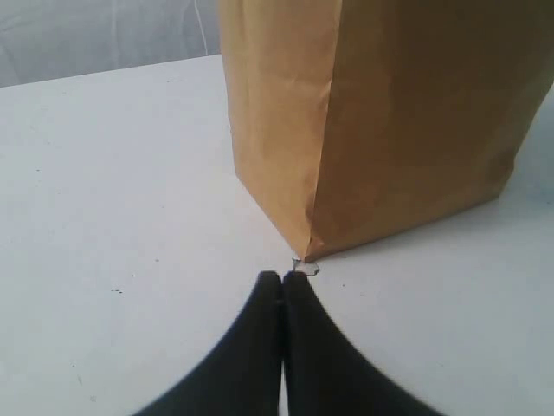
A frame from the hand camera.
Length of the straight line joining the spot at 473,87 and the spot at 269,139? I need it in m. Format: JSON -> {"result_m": 0.135}
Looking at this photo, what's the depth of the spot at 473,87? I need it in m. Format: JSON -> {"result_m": 0.270}
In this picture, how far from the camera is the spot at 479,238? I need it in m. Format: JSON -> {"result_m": 0.329}
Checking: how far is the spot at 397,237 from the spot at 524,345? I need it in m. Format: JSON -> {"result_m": 0.110}
